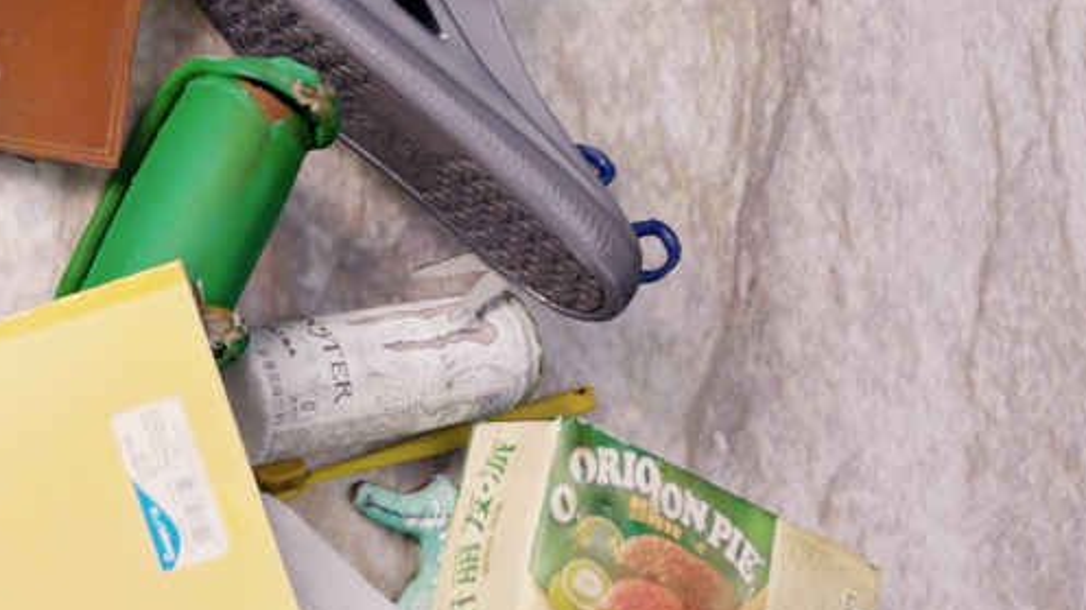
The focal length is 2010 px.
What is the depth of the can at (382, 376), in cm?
87.1
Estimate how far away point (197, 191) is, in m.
0.767
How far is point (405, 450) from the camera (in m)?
0.899
